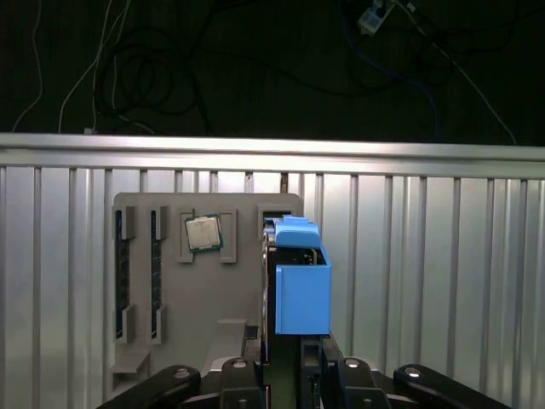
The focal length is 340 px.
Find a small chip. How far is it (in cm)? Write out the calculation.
Position in the image: (203, 229)
Edge pixels: (201, 217), (207, 249)
Span in the image = √((207 - 201)² + (249 - 217)²) = 33 px
True span ≈ 3.5 cm
Depth = focal length · true span / span in the image = 340 · 3.5 / 33 = 36.1 cm
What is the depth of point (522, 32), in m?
1.199
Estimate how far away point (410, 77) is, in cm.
120.2
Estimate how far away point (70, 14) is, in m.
1.185
